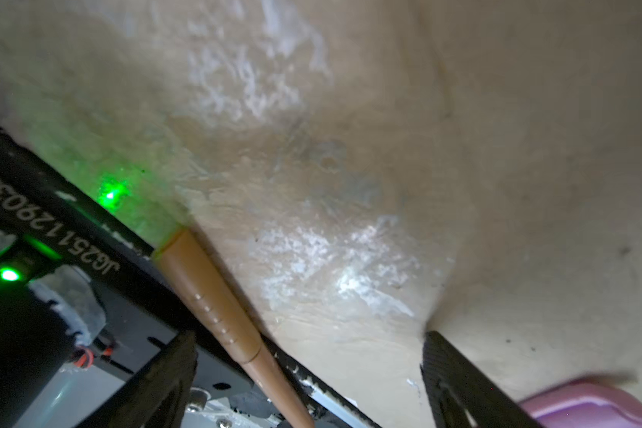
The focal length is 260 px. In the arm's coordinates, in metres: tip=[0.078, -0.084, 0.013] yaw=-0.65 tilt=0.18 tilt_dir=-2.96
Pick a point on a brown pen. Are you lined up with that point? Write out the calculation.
Brown pen: pixel (217, 312)
Spot straight below the gripper: (309, 322)
Offset right in the image: about -0.031 m
Offset up in the image: about 0.016 m
Image right, in the arm's axes = (cos(yaw), sin(yaw)) = (cos(-0.65), sin(-0.65)) = (0.796, -0.605)
Image up, in the arm's axes = (-sin(yaw), cos(yaw)) = (0.605, 0.796)
Move = offset right * image right + offset up * image up = -0.031 * (0.796, -0.605) + 0.016 * (0.605, 0.796) = (-0.015, 0.031) m
Goal = tip + move = (0.078, -0.084) + (-0.015, 0.031) = (0.063, -0.053) m
Length of the move = sqrt((-0.015)^2 + 0.031^2) = 0.034 m
Lined up (within 0.02 m)? 0.034 >= 0.02, so no
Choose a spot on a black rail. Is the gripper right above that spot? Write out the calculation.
Black rail: pixel (43, 222)
Spot straight below the gripper: (309, 322)
Offset right in the image: about -0.090 m
Offset up in the image: about 0.041 m
Image right, in the arm's axes = (cos(yaw), sin(yaw)) = (cos(-0.65), sin(-0.65)) = (0.796, -0.605)
Image up, in the arm's axes = (-sin(yaw), cos(yaw)) = (0.605, 0.796)
Move = offset right * image right + offset up * image up = -0.090 * (0.796, -0.605) + 0.041 * (0.605, 0.796) = (-0.047, 0.087) m
Goal = tip + move = (0.078, -0.084) + (-0.047, 0.087) = (0.031, 0.003) m
Length of the move = sqrt((-0.047)^2 + 0.087^2) = 0.099 m
Lined up (within 0.02 m)? 0.099 >= 0.02, so no
